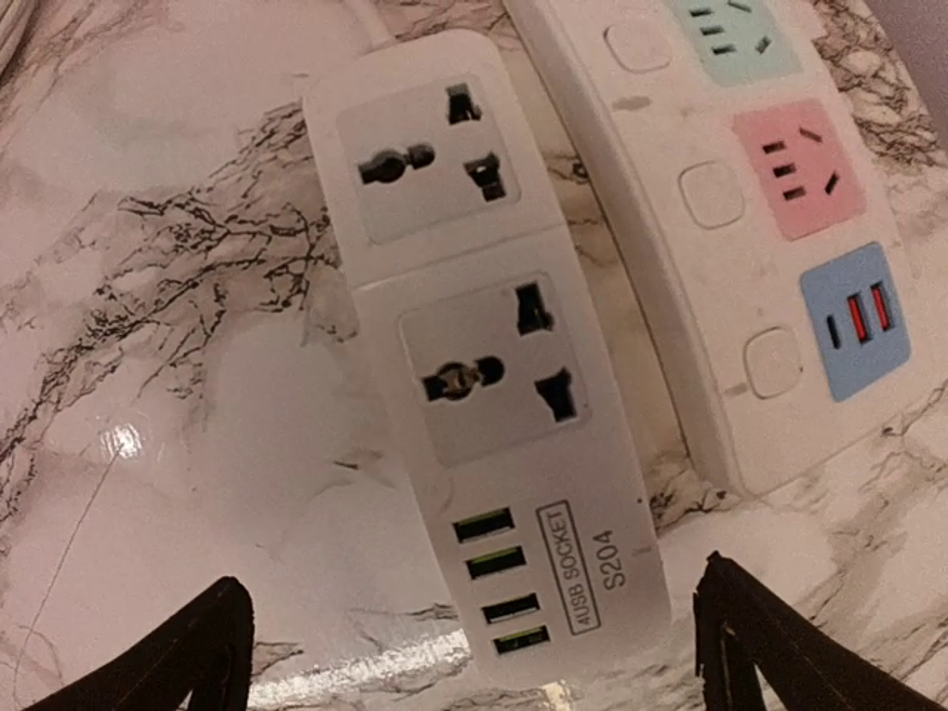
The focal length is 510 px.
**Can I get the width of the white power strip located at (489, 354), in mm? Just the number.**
48

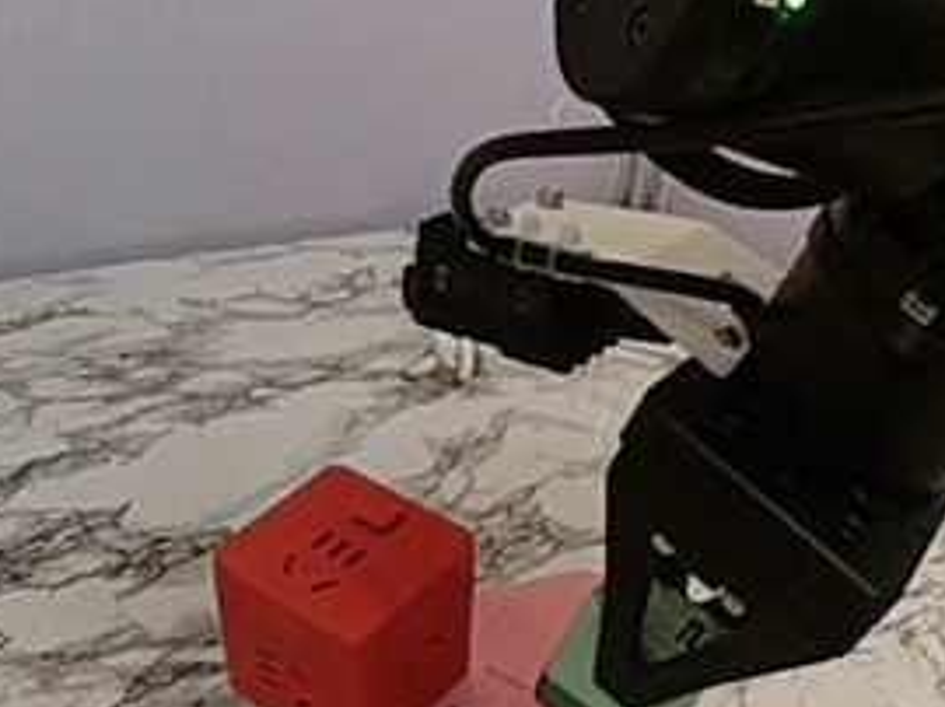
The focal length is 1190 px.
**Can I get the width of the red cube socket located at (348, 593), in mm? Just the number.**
84

